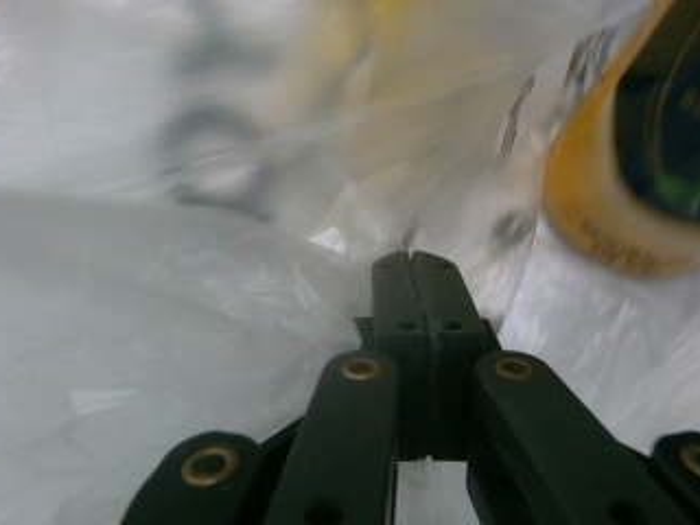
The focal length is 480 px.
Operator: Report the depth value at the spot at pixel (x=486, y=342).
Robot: about 8.3 centimeters
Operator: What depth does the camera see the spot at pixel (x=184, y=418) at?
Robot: about 13.6 centimeters
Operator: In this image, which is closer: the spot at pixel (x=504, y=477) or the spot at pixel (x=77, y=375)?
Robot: the spot at pixel (x=504, y=477)
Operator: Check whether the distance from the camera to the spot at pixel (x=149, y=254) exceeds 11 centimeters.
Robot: yes
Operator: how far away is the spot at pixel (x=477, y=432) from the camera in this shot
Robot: about 7.1 centimeters
